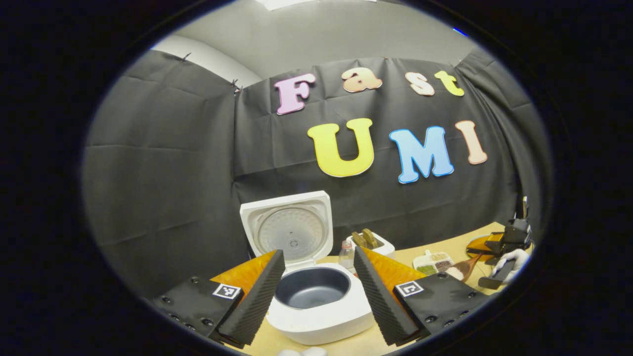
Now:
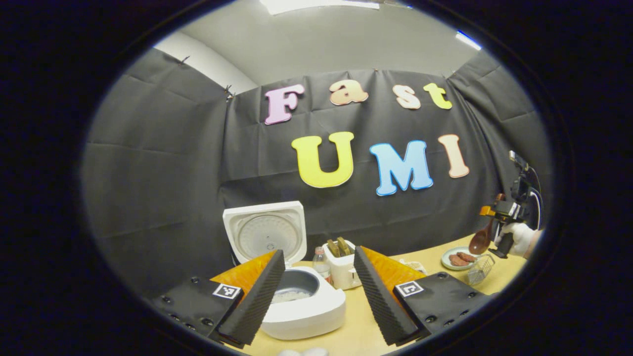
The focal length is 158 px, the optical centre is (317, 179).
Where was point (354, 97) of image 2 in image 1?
[368, 84]
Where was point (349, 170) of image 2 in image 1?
[370, 158]
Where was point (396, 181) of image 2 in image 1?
[418, 168]
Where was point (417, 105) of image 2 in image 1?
[431, 91]
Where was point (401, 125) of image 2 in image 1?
[418, 111]
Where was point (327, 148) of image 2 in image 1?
[345, 135]
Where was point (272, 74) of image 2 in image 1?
[279, 68]
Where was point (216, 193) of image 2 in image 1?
[230, 188]
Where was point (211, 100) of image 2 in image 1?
[218, 94]
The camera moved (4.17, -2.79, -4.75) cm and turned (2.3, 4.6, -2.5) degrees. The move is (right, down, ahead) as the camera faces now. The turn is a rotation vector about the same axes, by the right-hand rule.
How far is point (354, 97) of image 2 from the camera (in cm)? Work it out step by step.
In image 1: (368, 84)
Lens distortion: too large to triangulate
Estimated depth ~ 90.8 cm
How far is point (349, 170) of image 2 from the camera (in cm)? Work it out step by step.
In image 1: (370, 158)
Lens distortion: small
Without the rotation = (370, 158) rotated by (-2.3, -4.6, 2.5) degrees = (357, 167)
Shift in x = 357 - 349 = 8 px, too small to triangulate
Estimated depth ~ 86.6 cm
